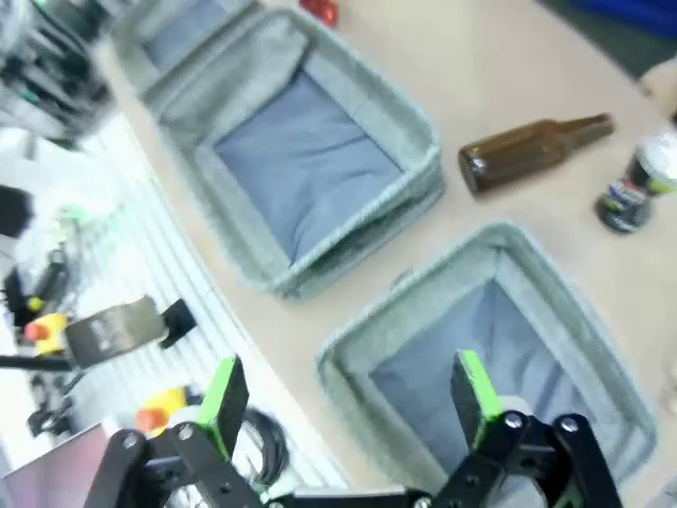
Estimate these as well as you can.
Pixel (632, 387) and pixel (291, 324): which of them is farther from the lens?
A: pixel (632, 387) B: pixel (291, 324)
B

Pixel (494, 122) and pixel (78, 257): which of them is farther from the lens?
A: pixel (494, 122) B: pixel (78, 257)
B

Pixel (652, 187) and pixel (345, 179): which of them is farther from the lens?
A: pixel (652, 187) B: pixel (345, 179)
B

What's the range from the camera to pixel (35, 464)?
A: 19.2 inches B: 3.0 inches C: 5.5 inches D: 10.3 inches
A

How far apart, point to point, are pixel (291, 324) and pixel (494, 122)?
A: 27.0 inches B: 13.0 inches
B

